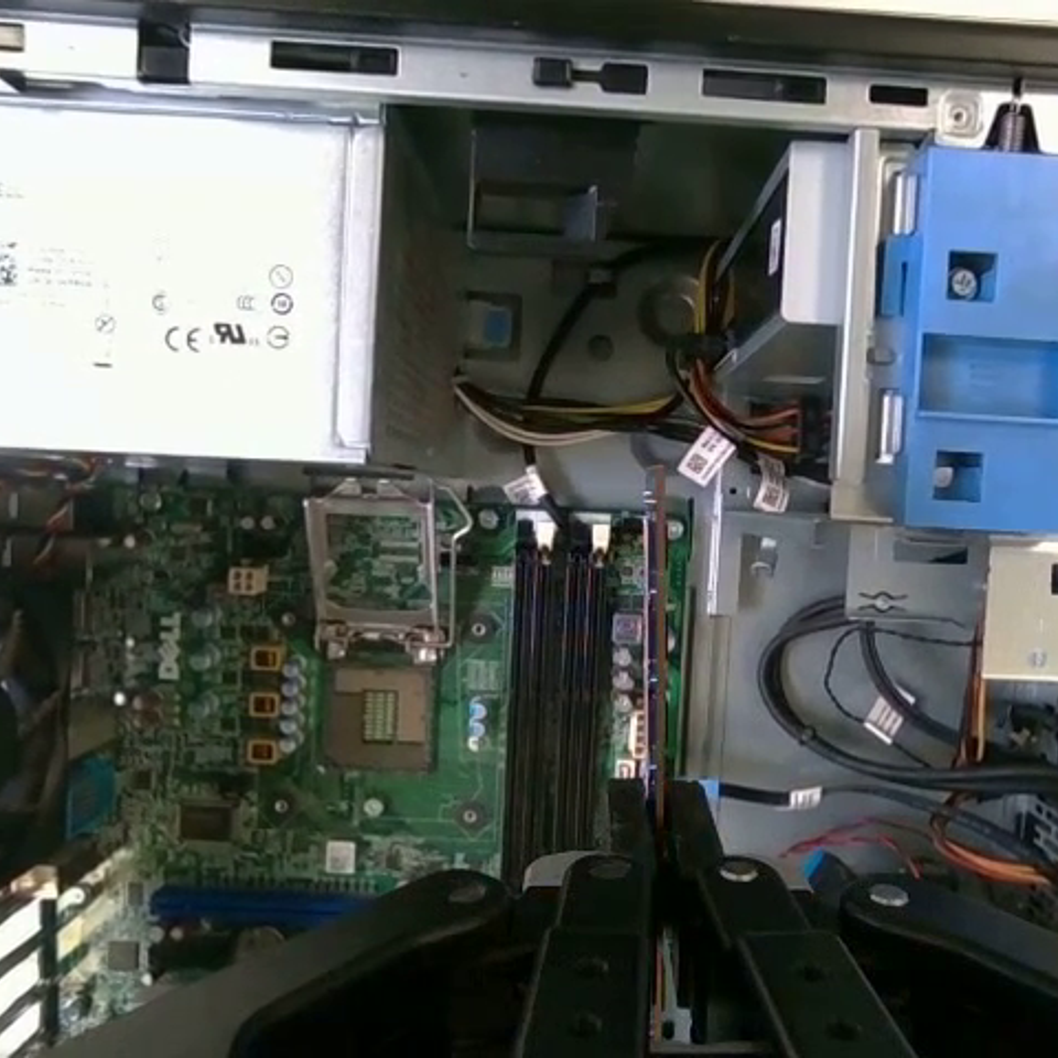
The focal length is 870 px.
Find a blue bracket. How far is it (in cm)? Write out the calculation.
Pixel: (988, 331)
Opposite edges: (970, 530), (995, 151)
Size in the image = √((995 − 970)² + (530 − 151)²) = 380 px
Real size ≈ 8.1 cm
Depth = focal length × real size ÷ size in the image = 870 × 8.1 ÷ 380 = 18.5 cm
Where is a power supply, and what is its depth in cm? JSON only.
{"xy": [120, 274], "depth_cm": 19.4}
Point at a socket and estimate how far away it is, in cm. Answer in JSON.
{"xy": [378, 715], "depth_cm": 34.2}
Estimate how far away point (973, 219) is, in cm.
18.5
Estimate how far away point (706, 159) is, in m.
0.219
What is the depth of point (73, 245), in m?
0.194
